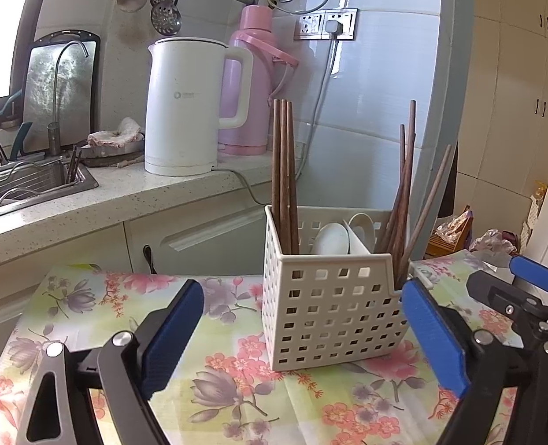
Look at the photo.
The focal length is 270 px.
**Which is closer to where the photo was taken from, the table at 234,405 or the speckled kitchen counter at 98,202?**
Pretty sure it's the table.

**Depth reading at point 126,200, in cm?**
About 36.9 cm from the camera.

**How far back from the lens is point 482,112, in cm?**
Close to 154.5 cm.

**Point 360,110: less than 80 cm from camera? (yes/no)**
yes

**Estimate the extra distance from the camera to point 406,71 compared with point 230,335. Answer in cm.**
That's about 17.0 cm.

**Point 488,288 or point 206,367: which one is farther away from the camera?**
I think point 206,367.

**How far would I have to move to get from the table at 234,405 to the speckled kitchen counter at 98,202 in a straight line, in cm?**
About 31.6 cm apart.

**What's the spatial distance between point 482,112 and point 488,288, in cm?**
Roughly 225.1 cm.

